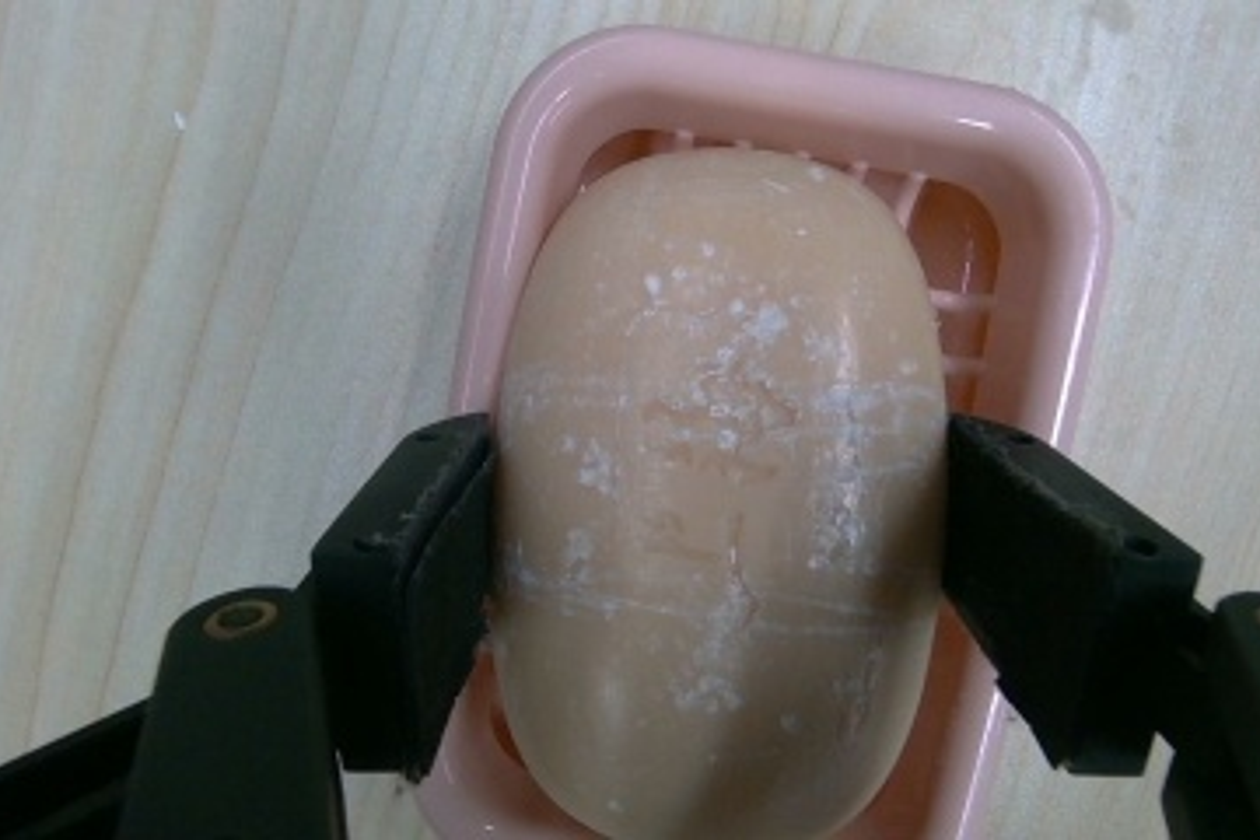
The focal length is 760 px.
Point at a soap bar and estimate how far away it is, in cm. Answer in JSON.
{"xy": [722, 400], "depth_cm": 7.9}
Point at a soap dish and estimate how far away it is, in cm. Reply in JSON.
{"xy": [978, 169], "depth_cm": 10.9}
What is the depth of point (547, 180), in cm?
10.9
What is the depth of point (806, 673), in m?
0.080
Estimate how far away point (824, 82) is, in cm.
10.7
